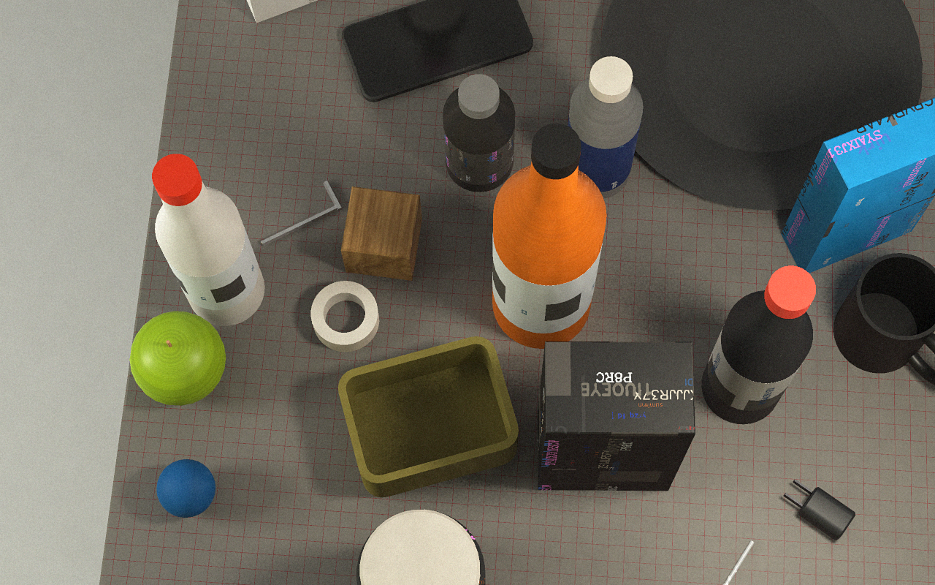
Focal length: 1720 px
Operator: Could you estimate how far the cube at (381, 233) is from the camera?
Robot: 1.29 m from the camera.
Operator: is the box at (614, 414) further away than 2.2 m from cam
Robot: No.
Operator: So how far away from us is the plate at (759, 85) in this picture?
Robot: Somewhere near 1.38 m.
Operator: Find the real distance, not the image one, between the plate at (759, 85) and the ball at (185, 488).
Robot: They're about 0.55 m apart.
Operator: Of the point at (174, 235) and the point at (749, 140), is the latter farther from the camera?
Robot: Yes.
